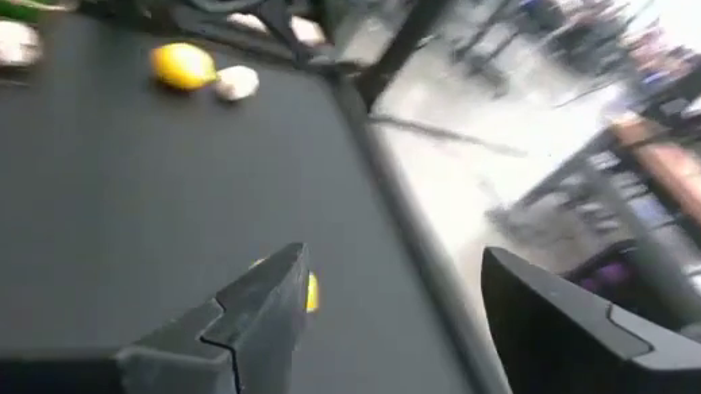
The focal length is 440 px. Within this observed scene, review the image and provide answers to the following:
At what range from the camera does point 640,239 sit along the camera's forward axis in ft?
7.502

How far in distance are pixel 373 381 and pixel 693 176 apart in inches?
107.24

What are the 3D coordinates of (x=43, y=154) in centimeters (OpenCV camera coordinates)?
(-31.0, -4.3, 44.2)

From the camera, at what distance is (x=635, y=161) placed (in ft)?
8.179

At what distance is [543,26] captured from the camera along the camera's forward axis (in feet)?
14.764

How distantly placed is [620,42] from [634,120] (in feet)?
7.724

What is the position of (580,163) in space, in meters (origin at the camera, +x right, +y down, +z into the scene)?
(1.453, -0.209, 2.716)

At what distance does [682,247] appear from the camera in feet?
7.538

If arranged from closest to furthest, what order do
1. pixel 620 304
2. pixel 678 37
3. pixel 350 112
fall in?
pixel 350 112
pixel 620 304
pixel 678 37

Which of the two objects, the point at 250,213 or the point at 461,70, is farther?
the point at 461,70

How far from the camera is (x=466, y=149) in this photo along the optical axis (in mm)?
3154

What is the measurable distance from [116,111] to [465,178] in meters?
2.517

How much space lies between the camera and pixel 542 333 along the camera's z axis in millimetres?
77

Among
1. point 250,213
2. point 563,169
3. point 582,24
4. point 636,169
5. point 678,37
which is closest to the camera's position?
point 250,213

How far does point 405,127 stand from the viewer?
2.866m

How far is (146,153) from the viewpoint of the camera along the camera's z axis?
51.0 centimetres

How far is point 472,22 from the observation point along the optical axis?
14.271 ft

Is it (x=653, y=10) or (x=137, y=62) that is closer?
(x=137, y=62)

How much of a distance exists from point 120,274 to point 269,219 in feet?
0.597

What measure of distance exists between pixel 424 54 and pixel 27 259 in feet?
13.241

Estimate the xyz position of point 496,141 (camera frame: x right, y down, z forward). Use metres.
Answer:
(1.203, -0.462, 3.560)

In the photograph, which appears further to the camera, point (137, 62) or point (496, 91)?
point (496, 91)
